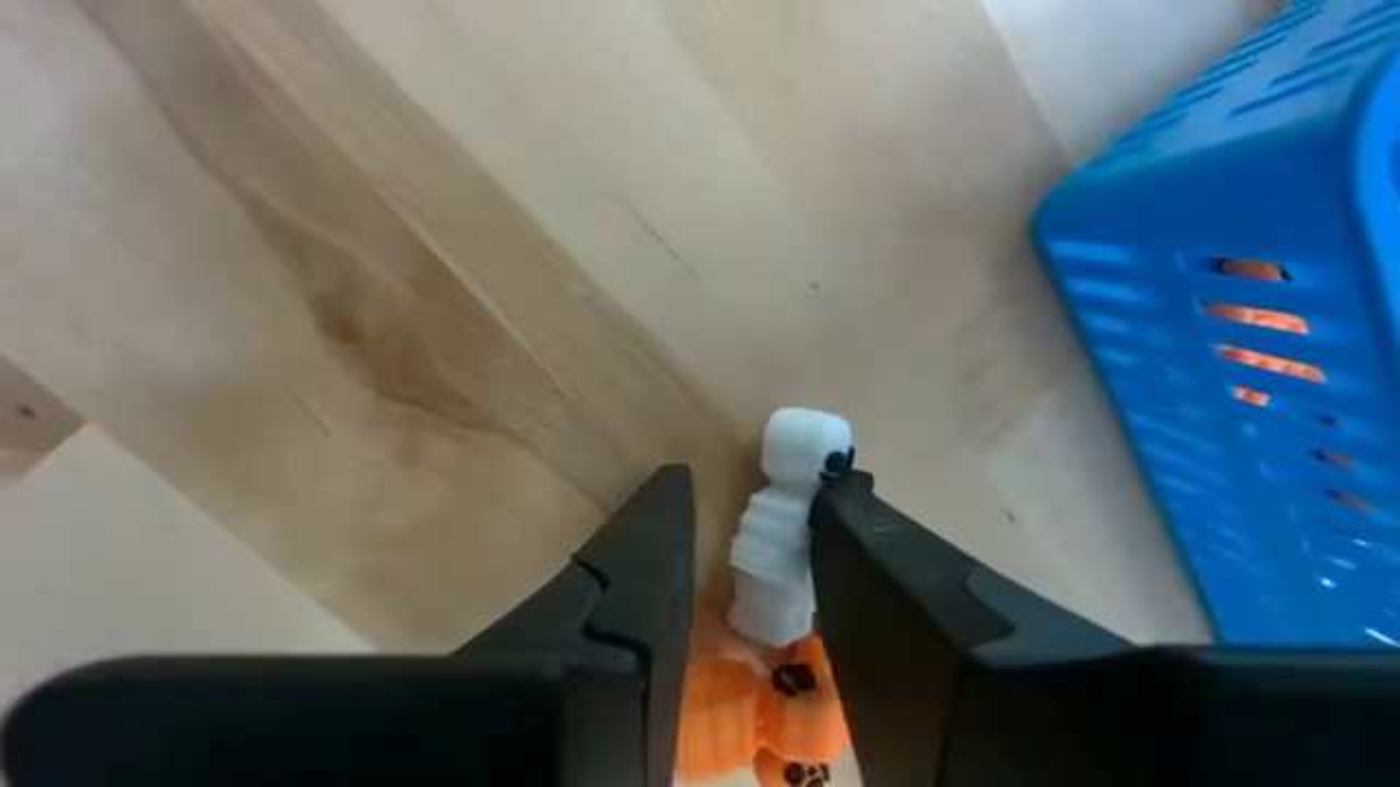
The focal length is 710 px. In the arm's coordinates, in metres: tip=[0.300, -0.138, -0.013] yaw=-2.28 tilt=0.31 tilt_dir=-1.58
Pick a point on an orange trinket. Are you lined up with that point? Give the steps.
Orange trinket: at (749, 705)
Where the gripper would land: (763, 509)
Error right in the picture ≈ -0.006 m
Error up in the picture ≈ -0.026 m
Picture right, in the arm's axes = (cos(yaw), sin(yaw)) = (cos(-2.28), sin(-2.28)) = (-0.651, -0.759)
Picture up, in the arm's axes = (-sin(yaw), cos(yaw)) = (0.759, -0.651)
Move = error right × picture right + error up × picture up = -0.006 × (-0.651, -0.759) + (-0.026) × (0.759, -0.651) = (-0.016, 0.021) m
New position = tip + move = (0.300, -0.138) + (-0.016, 0.021) = (0.284, -0.117) m
Length of the move = √((-0.016)² + 0.021²) = 0.026 m
Lined up (within 0.02 m)? 0.026 ≥ 0.02, so no
